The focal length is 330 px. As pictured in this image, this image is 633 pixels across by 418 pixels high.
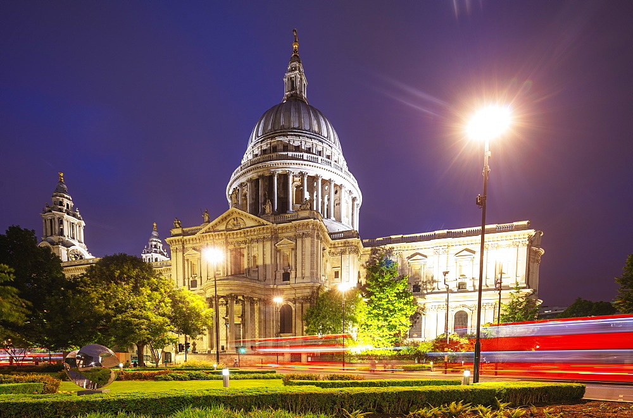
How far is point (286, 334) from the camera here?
1892 inches

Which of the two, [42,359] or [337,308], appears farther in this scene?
[42,359]

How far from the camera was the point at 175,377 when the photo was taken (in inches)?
790

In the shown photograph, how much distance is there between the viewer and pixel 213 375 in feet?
68.9

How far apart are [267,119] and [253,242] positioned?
3719cm

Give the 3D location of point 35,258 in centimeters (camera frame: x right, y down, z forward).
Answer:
(-2185, 389, 2594)

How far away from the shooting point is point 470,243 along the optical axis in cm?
5428

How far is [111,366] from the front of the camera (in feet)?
39.1

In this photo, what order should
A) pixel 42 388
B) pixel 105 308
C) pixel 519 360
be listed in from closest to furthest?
pixel 42 388 < pixel 519 360 < pixel 105 308

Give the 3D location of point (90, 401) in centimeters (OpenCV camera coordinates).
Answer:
(-672, 575, 992)

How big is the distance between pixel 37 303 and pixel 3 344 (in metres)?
5.58

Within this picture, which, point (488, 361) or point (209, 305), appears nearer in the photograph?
point (488, 361)

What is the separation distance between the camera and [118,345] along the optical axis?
97.2 feet

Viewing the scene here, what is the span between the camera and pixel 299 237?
5028 cm

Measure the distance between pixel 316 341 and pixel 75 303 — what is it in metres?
24.9

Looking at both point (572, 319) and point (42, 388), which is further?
point (572, 319)

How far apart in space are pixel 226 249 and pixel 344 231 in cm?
2039

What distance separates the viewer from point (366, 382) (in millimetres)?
14180

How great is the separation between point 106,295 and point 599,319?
3409 cm

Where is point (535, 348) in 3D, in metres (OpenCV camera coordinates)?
(14.18, 9.04, 21.55)

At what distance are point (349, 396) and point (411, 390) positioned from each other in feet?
6.83

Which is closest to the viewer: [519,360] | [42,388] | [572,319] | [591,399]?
[591,399]

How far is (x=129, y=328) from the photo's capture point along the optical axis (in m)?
27.4
